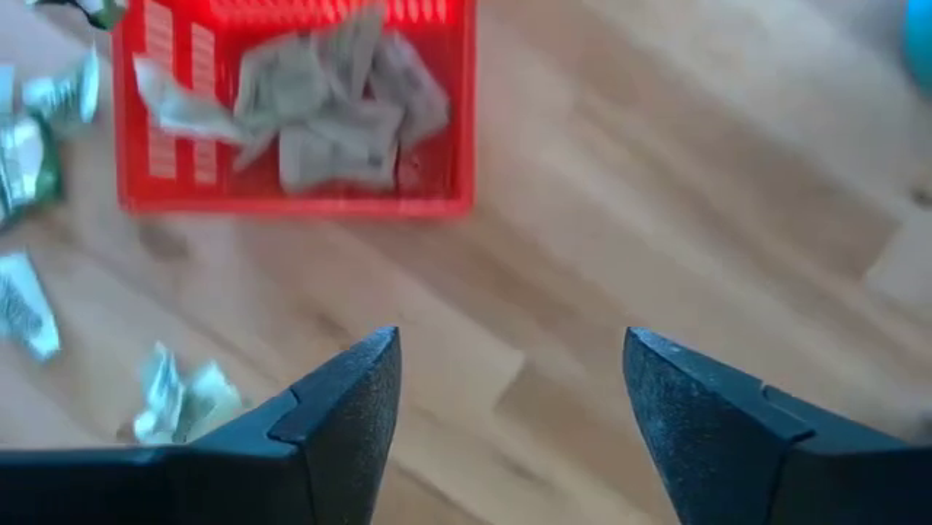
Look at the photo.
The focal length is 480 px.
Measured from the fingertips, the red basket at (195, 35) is twenty-three centimetres away.
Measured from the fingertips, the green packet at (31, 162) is thirty centimetres away.
